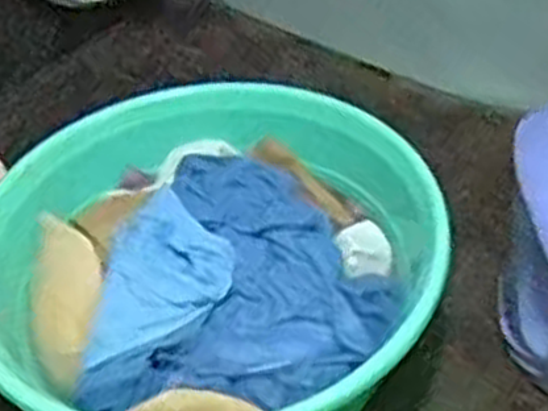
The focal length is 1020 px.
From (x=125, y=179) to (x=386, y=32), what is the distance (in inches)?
15.49

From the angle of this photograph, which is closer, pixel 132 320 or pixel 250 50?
pixel 132 320

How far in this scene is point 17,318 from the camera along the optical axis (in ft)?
2.68

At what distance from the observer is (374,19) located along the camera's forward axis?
1190 millimetres

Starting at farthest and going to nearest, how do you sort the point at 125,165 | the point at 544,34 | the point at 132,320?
the point at 544,34, the point at 125,165, the point at 132,320

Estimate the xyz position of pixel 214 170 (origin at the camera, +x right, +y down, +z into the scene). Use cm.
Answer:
(-5.5, -3.3, 95.8)

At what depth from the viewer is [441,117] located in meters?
1.14

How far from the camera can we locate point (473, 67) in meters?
1.18

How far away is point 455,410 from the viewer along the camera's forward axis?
2.810 ft

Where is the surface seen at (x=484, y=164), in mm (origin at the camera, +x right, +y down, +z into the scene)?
(230, -45, 1098)

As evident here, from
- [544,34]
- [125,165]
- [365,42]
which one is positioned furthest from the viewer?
[365,42]

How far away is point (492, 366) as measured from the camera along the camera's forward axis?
2.907 ft

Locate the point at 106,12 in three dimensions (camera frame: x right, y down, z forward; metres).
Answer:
(-0.195, -0.226, 1.214)

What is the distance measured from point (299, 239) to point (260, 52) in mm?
466

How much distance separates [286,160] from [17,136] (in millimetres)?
352

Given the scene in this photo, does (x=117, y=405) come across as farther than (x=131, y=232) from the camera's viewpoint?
No

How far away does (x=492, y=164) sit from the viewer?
1097 millimetres

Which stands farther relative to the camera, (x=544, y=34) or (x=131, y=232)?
(x=544, y=34)

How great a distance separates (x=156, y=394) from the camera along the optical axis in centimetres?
78.7

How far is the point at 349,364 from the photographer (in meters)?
0.83

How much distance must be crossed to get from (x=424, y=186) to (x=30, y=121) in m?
0.52

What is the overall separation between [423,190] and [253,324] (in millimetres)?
184

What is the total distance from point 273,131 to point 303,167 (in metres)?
0.05
